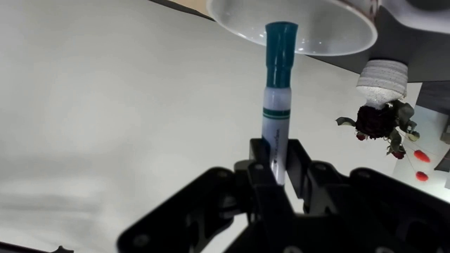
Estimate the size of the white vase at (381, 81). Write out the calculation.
Physical size ≈ 8.4 cm
Opposite edges: (379, 109), (383, 59)
Apparent size = sqrt((383 - 379)^2 + (109 - 59)^2) = 50 px
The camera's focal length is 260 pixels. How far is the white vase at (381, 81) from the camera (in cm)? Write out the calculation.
Distance = focal length * physical size / apparent size = 260 * 8.4 / 50 = 43.7 cm
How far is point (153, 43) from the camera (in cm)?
53.1
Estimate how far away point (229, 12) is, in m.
0.154
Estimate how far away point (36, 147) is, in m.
0.555
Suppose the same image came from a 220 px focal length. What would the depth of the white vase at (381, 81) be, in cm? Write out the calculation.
Distance = focal length * physical size / apparent size = 220 * 8.4 / 50 = 37.0 cm
